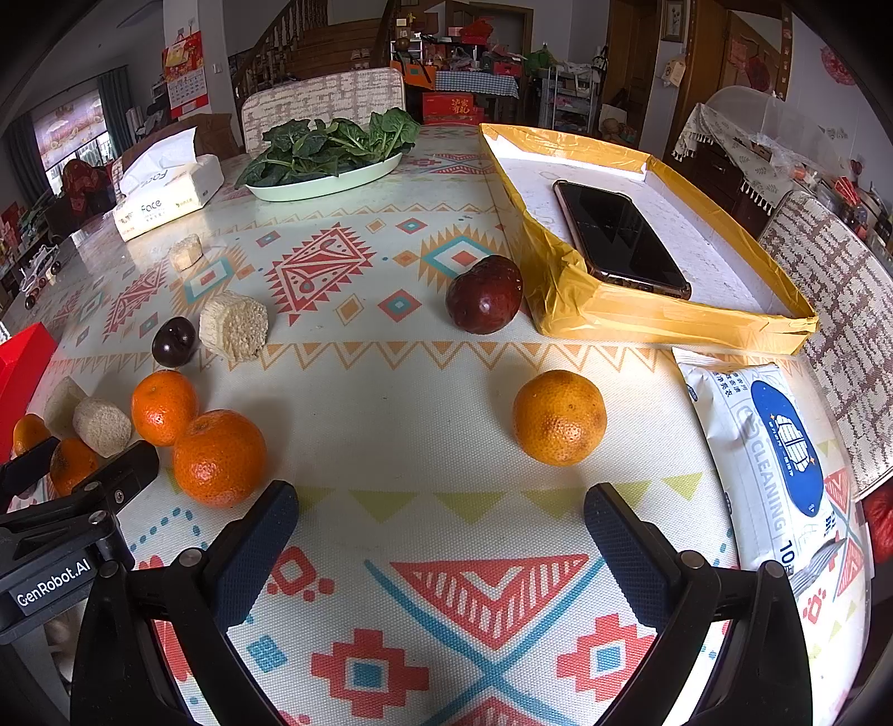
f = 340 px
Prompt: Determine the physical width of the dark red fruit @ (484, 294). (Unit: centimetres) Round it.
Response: 3 centimetres

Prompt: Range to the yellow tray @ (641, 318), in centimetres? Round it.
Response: 13 centimetres

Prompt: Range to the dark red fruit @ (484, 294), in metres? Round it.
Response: 0.14 metres

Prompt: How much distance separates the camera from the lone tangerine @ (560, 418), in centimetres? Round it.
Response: 10 centimetres

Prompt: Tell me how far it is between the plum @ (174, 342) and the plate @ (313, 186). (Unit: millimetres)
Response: 194 millimetres

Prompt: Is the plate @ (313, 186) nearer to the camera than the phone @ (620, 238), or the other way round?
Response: the phone

